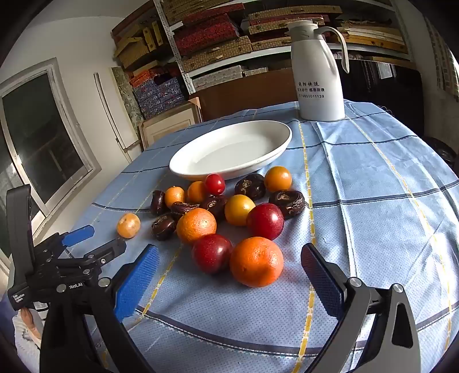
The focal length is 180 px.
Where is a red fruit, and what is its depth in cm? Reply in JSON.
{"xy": [211, 253], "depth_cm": 15.0}
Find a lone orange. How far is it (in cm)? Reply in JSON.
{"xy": [128, 225], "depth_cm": 24.3}
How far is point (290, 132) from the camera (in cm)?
30.2
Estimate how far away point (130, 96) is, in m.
1.313
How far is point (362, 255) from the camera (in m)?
0.127
